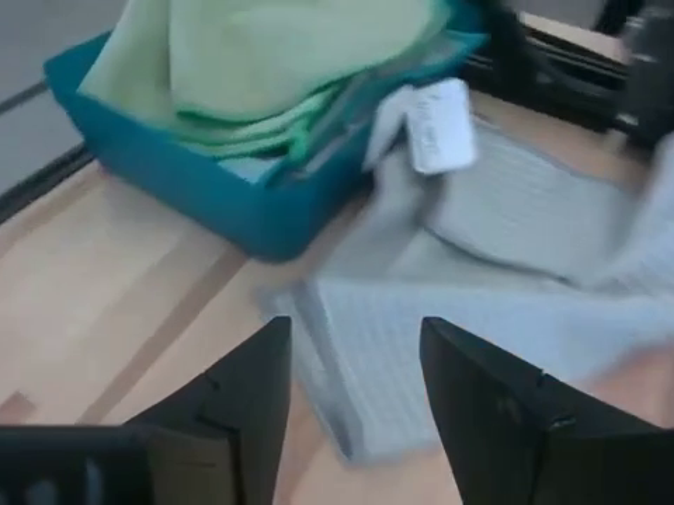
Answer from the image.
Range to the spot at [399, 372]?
211 mm.
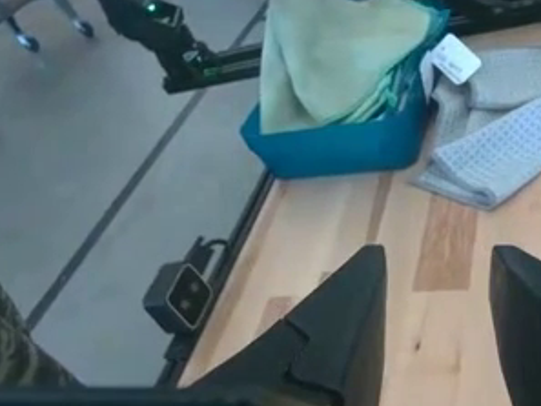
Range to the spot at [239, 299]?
545 mm.
